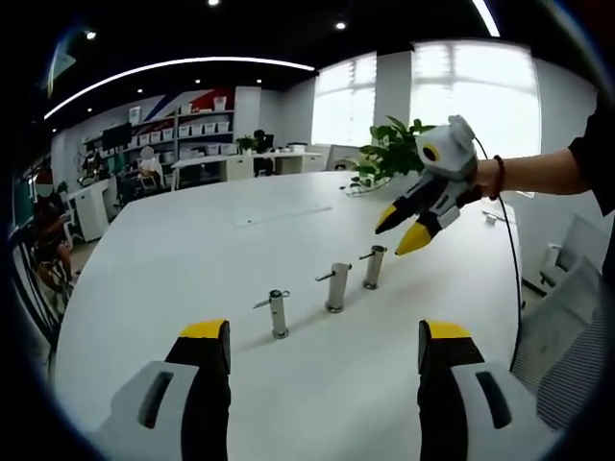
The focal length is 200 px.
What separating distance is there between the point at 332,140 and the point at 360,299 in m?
3.98

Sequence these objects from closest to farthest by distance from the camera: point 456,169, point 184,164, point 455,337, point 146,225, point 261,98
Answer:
point 455,337, point 456,169, point 146,225, point 184,164, point 261,98

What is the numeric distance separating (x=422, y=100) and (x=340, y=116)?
1.76m

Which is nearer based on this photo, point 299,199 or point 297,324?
point 297,324

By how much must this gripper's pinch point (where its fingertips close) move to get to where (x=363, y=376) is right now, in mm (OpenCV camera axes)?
(40, 83, 48)

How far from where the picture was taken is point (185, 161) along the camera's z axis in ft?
8.85

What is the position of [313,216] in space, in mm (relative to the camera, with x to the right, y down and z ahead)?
(-17, -47, 553)

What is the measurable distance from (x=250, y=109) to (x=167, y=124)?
2.24 meters

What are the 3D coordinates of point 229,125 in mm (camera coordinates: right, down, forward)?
(-2313, -2762, 4270)

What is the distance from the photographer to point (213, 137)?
4.16 metres

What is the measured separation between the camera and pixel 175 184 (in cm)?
247.7

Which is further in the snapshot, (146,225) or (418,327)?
(146,225)

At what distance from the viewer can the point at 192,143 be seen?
12.793 ft

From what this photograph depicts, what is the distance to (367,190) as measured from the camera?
34.42 inches

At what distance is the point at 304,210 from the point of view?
586mm

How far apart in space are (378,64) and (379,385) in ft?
12.07

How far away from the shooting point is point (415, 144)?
717 millimetres

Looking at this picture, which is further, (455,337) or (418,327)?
(418,327)

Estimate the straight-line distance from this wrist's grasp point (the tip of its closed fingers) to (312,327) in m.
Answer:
0.12

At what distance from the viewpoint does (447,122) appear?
186.1cm

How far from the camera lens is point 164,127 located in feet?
11.00

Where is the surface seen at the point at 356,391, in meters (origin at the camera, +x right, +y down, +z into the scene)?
(0.035, 0.149, 0.148)

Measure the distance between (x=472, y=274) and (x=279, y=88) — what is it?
20.303ft

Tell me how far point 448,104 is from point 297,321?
279.9cm

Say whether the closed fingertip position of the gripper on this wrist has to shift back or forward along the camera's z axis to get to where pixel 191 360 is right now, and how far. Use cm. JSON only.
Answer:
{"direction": "back", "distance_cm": 5.8}

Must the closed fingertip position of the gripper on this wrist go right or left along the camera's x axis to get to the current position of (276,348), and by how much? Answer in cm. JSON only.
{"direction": "left", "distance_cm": 5.1}

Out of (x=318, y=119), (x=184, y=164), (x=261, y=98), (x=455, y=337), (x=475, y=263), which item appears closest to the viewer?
(x=455, y=337)
